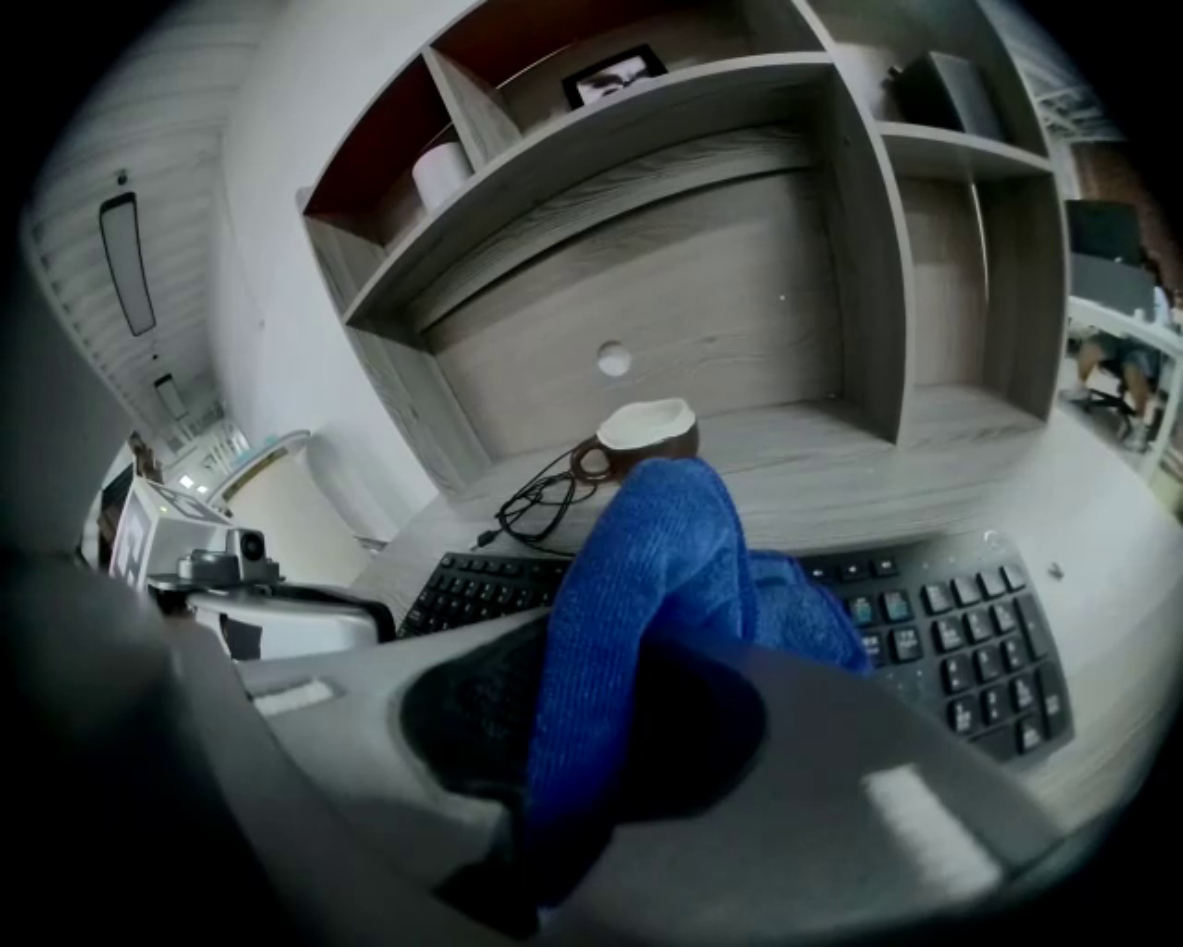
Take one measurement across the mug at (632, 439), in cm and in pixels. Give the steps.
True size: about 12.9 cm
Edge pixels: (571, 459), (695, 420)
Size in pixels = sqrt((695 - 571)^2 + (459 - 420)^2) = 130 px
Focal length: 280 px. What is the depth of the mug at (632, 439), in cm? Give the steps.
Depth = focal length * true size / size in pixels = 280 * 12.9 / 130 = 27.8 cm
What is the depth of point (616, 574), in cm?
7.3
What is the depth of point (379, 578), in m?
0.326
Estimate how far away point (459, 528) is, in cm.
36.3
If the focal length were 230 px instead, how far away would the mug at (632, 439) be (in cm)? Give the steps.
Depth = focal length * true size / size in pixels = 230 * 12.9 / 130 = 22.8 cm
